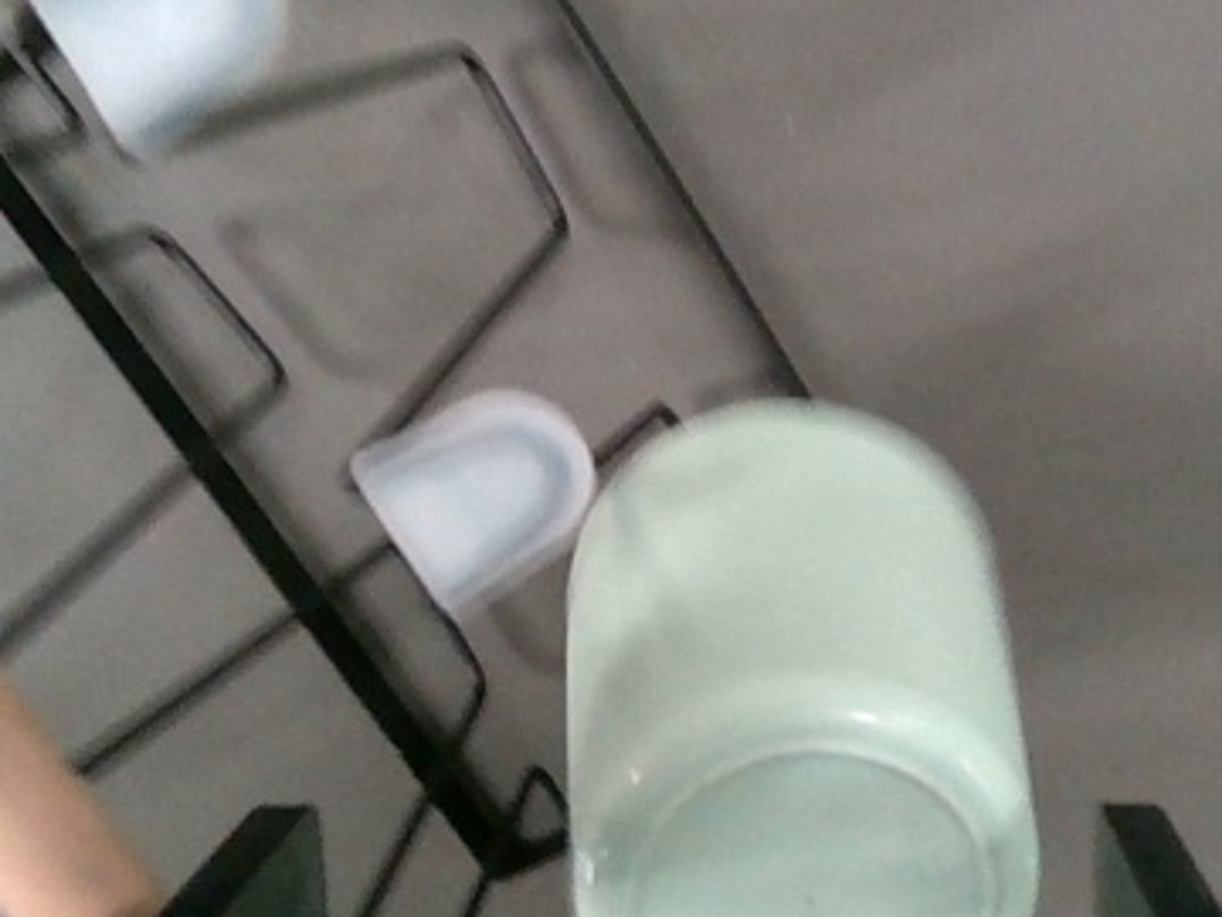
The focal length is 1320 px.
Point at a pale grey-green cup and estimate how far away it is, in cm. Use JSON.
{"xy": [792, 738], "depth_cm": 14.6}
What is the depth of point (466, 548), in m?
0.151
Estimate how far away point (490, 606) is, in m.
0.322
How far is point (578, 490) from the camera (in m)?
0.152
